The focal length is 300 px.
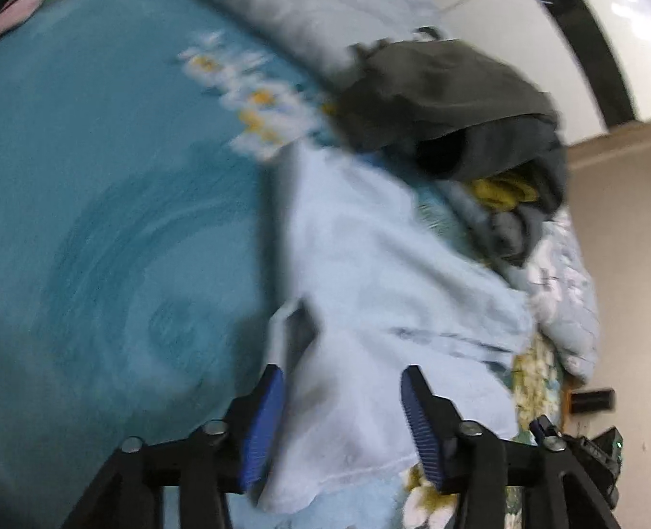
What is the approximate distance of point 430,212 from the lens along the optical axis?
301mm

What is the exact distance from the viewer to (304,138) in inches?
8.70

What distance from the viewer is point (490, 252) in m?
0.38

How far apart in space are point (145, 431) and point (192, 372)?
4.0 cm

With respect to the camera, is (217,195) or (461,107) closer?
(217,195)

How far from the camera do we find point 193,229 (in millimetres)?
150

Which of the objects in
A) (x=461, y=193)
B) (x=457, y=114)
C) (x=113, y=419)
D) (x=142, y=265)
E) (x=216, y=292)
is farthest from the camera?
(x=461, y=193)

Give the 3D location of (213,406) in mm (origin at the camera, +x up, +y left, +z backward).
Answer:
(-70, 57, -127)

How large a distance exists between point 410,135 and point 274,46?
16.7 cm

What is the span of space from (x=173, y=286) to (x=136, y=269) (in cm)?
2.2

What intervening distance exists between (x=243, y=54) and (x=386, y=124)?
14.8 centimetres

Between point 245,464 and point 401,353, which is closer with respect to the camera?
point 245,464

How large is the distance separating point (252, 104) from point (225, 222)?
0.350 feet

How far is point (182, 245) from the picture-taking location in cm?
14.4

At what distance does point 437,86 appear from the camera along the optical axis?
0.767 ft

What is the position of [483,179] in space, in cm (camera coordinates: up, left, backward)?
(10.9, -19.5, -31.8)

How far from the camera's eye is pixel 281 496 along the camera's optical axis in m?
0.12

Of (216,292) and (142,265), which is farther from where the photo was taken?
(216,292)

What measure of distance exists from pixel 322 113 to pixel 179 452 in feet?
0.87

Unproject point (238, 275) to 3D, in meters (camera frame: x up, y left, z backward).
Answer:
(-0.006, 0.048, -0.159)

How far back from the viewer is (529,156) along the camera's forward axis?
0.26 m

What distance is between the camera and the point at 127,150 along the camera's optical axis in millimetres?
135

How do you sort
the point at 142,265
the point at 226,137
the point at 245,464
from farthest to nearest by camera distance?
the point at 226,137 > the point at 142,265 > the point at 245,464
